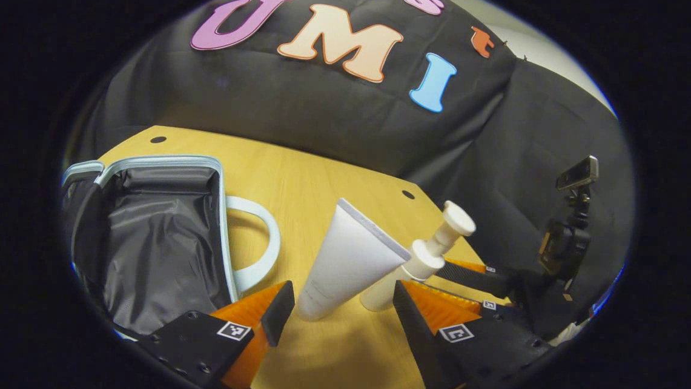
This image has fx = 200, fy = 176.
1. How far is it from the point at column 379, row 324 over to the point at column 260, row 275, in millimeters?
Approximately 184 millimeters.
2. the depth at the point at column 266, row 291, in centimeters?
10.8 centimeters or so.
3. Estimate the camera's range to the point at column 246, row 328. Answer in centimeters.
About 5.7 centimeters from the camera.
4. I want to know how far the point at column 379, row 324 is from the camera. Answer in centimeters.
Maybe 21.5 centimeters.
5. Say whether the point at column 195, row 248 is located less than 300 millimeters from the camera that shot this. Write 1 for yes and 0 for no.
1
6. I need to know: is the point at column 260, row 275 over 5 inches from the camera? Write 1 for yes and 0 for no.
1
